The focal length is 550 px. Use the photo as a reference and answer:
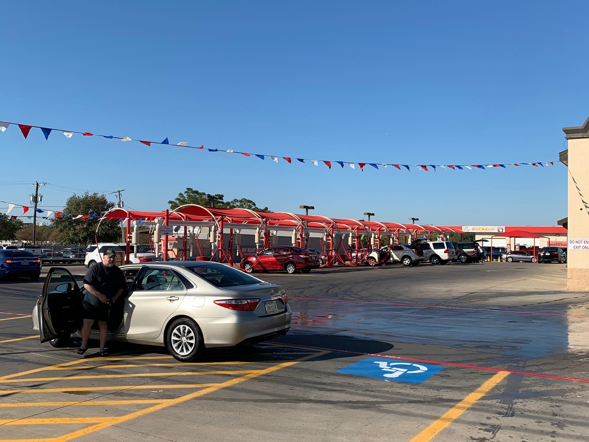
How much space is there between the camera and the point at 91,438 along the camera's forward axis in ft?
15.7

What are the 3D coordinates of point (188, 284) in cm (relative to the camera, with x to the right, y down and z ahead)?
(-154, 92, 793)

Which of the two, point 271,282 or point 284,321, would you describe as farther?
point 271,282

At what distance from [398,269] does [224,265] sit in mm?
26414

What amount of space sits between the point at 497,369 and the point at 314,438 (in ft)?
12.1

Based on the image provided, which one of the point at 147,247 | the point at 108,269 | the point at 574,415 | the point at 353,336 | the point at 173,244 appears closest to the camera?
the point at 574,415

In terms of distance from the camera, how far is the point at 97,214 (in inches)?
2562

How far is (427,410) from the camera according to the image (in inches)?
217

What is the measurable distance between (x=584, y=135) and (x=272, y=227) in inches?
953

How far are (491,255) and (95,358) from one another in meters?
50.9

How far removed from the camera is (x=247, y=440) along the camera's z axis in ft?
15.4

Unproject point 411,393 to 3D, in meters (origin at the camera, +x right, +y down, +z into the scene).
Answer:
(1.32, 1.94, 6.19)

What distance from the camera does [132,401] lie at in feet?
19.3

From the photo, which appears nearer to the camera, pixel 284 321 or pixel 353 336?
pixel 284 321

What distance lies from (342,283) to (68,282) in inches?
599

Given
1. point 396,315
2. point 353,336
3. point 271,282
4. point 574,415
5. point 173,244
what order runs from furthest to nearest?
1. point 173,244
2. point 271,282
3. point 396,315
4. point 353,336
5. point 574,415

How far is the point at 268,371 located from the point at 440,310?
8.13 m

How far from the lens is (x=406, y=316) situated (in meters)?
12.8

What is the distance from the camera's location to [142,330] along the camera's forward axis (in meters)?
8.05

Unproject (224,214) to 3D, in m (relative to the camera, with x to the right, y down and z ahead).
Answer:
(-3.80, -0.36, 29.94)

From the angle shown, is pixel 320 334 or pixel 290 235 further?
pixel 290 235

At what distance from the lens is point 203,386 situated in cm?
648

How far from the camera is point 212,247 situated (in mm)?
31625
